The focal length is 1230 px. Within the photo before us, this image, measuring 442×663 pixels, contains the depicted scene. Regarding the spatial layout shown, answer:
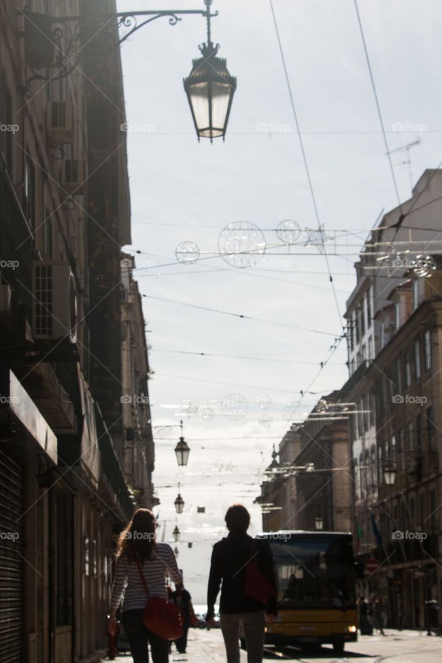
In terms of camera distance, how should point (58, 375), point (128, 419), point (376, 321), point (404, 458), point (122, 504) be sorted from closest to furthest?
point (58, 375) < point (122, 504) < point (128, 419) < point (404, 458) < point (376, 321)

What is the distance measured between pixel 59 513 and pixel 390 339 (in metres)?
45.7

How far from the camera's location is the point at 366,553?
236 ft

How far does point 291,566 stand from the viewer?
90.1ft

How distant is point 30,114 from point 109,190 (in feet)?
57.2

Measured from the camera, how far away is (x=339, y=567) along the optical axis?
27.3 metres

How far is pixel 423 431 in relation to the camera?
187ft

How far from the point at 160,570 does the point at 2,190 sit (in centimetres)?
362

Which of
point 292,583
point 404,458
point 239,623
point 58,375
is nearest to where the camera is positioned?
point 239,623

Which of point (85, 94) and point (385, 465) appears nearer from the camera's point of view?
point (85, 94)

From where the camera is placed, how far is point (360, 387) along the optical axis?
7661 cm

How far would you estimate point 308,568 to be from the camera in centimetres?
2735

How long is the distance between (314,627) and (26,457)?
1461 cm

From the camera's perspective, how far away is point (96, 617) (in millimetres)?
28766

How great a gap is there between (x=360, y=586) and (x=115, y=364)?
4846 cm

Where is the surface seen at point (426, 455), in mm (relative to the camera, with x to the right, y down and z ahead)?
(9430, 5673, 56111)

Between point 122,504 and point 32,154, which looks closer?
point 32,154

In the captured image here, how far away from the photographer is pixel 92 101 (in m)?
32.9

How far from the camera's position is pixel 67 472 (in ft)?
56.1

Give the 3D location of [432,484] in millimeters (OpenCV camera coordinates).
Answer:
(9587, 6924, 55363)

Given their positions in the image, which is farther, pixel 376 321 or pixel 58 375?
pixel 376 321

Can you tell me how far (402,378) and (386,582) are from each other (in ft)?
39.0

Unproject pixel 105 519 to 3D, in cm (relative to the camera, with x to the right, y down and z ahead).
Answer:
(-319, 519, 3384)
